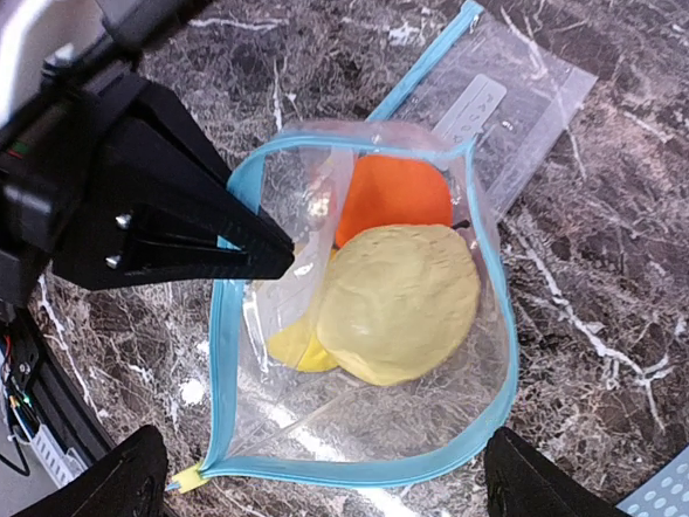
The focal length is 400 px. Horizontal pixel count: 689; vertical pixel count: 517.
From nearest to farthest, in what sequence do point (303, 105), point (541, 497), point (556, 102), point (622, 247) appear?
point (541, 497) → point (622, 247) → point (556, 102) → point (303, 105)

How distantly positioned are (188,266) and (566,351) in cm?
24.0

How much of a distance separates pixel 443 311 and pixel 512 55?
0.242m

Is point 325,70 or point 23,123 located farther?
point 325,70

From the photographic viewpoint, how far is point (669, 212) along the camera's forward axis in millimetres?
233

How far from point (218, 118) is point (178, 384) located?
23.7 centimetres

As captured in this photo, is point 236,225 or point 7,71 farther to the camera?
point 236,225

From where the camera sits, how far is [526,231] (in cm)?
26.0

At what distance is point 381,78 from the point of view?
30.5cm

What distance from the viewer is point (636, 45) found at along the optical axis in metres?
0.254

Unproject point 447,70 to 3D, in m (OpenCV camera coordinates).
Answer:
(0.084, -0.150, 0.291)

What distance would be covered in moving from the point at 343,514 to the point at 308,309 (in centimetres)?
18.4

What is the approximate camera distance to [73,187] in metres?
0.082

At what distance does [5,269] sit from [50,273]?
377 mm

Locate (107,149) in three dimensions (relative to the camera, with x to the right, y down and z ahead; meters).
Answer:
(-0.064, -0.029, 0.092)

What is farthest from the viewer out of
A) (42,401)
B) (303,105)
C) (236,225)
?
(42,401)

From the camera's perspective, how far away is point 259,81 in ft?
1.096

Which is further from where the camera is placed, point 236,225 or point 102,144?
point 236,225

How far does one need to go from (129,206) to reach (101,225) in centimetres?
1.3

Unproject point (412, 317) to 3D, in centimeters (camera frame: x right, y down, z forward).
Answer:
(2.8, 2.4, 16.0)

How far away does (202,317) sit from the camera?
1.012 ft

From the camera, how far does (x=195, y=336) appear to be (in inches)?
12.10

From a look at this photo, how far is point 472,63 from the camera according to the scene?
28.8cm
